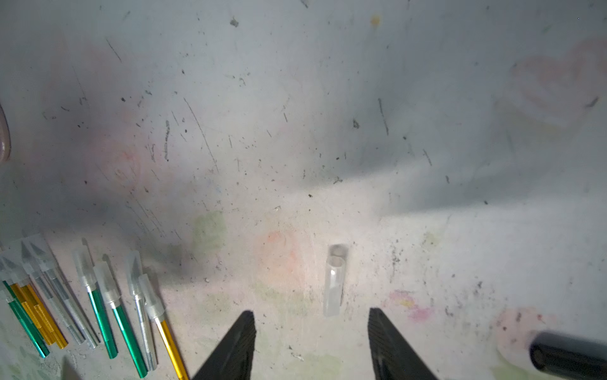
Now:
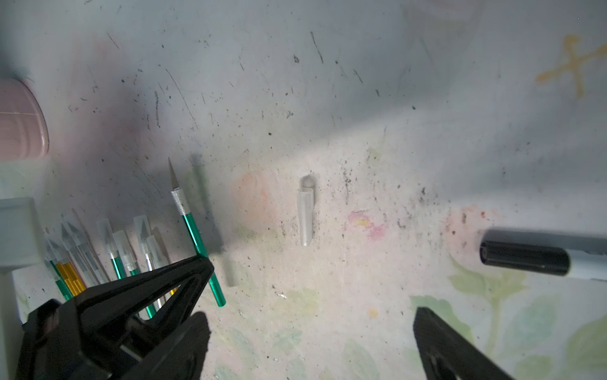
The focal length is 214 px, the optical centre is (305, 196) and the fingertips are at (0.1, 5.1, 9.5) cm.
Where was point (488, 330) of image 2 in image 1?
out of view
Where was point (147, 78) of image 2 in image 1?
[157, 103]
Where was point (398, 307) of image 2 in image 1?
out of view
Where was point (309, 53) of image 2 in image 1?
[372, 122]
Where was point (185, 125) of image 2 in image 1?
[202, 166]
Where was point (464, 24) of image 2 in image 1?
[559, 131]
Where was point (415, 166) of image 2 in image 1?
[476, 259]
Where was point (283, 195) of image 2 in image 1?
[316, 261]
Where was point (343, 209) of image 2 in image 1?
[385, 286]
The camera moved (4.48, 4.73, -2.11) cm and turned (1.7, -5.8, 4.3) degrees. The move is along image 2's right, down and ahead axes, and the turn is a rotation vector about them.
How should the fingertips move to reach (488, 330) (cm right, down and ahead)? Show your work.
In image 1: out of view, so can't triangulate
Depth by eye ≈ 14.2 cm
Right of the camera ≈ 12.2 cm
Down from the camera ≈ 8.3 cm
From the fingertips = (right, down, depth) - fingertips = (12.2, 8.3, 14.2) - (0.1, 5.1, 9.5) = (12.1, 3.2, 4.7) cm
Between the fingers? no
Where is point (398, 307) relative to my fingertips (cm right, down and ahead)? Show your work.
In image 1: out of view, so can't triangulate
Depth by eye ≈ 16.1 cm
Right of the camera ≈ 6.9 cm
Down from the camera ≈ 7.7 cm
From the fingertips = (right, down, depth) - fingertips = (6.9, 7.7, 16.1) - (0.1, 5.1, 9.5) = (6.8, 2.6, 6.6) cm
Between the fingers? no
